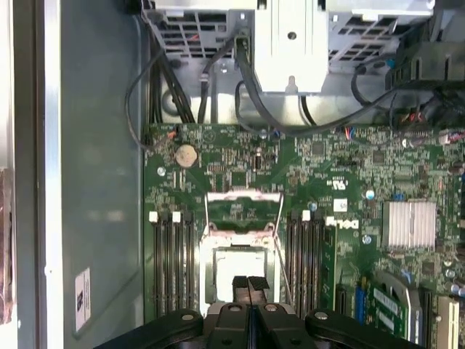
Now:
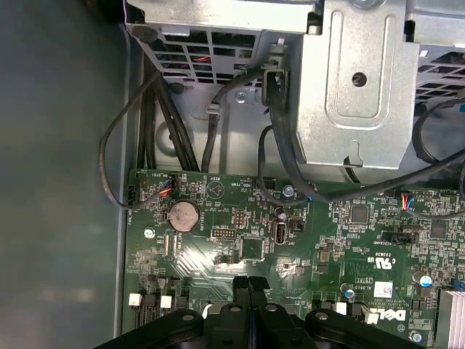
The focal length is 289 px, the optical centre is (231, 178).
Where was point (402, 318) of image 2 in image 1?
[356, 227]
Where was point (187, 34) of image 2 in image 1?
[182, 15]
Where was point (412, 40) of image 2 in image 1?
[324, 8]
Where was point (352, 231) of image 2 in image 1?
[313, 162]
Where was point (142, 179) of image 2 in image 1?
[154, 131]
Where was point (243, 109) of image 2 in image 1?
[226, 77]
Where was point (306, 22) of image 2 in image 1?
[256, 2]
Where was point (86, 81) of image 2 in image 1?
[116, 52]
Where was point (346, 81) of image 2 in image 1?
[283, 37]
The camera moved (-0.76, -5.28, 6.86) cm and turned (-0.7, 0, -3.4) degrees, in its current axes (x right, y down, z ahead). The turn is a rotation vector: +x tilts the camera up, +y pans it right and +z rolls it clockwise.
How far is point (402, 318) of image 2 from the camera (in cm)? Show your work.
In image 1: (356, 227)
Lens distortion: small
With the camera's turn undone = (356, 227) rotated by (0.7, 0, 3.4) degrees = (353, 231)
Disparity in y = 231 - 318 = -87 px
Pixels from centre = 231 - 178 = 53 px
Depth = (focal length * move down - pixels from centre * move ahead) / disparity = (289 * (-5.28) - 53 * 6.86) / (-87) = (-1525.92 - 363.58) / (-87) = -1889.5 / (-87) = 21.7 cm
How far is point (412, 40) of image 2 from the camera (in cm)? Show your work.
In image 1: (324, 8)
Lens distortion: small
With the camera's turn undone = (324, 8) rotated by (0.7, 0, 3.4) degrees = (335, 9)
Disparity in x = 335 - 412 = -77 px
Pixels from centre = 335 - 231 = 104 px
Depth = (focal length * move right - pixels from centre * move ahead) / disparity = (289 * (-0.76) - 104 * 6.86) / (-77) = (-219.64 - 713.44) / (-77) = -933.08 / (-77) = 12.1 cm
